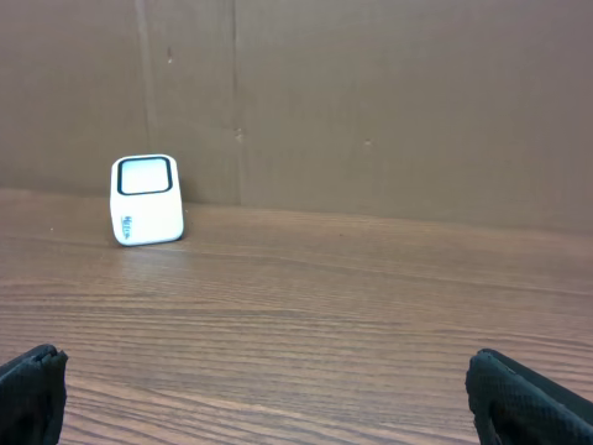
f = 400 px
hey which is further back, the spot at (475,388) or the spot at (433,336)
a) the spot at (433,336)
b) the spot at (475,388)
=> a
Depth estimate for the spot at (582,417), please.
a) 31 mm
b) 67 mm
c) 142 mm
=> b
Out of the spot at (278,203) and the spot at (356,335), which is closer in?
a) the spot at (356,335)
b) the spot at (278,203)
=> a
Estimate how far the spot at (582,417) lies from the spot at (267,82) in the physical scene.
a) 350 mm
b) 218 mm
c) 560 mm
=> c
